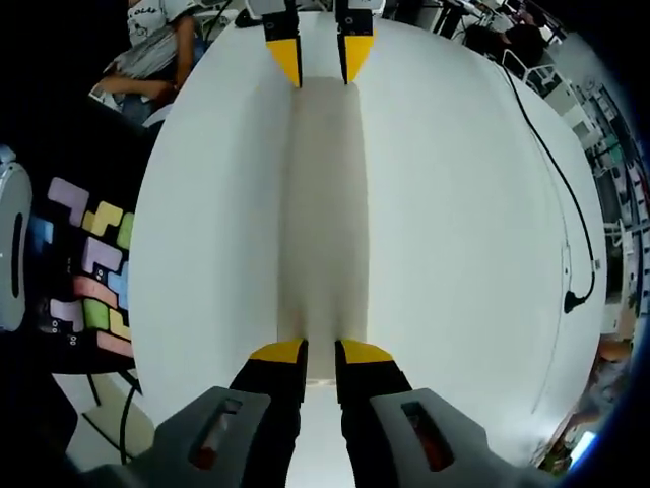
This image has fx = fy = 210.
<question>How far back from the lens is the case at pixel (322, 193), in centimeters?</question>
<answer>It's about 13.1 cm away.</answer>
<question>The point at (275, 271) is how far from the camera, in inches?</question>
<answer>Close to 6.0 in.</answer>
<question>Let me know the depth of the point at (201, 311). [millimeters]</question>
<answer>Depth: 146 mm.</answer>
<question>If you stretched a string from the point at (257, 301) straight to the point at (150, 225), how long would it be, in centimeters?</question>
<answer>Just about 12.9 cm.</answer>
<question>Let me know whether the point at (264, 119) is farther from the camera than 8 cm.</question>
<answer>yes</answer>
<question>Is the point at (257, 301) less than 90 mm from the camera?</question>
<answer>no</answer>
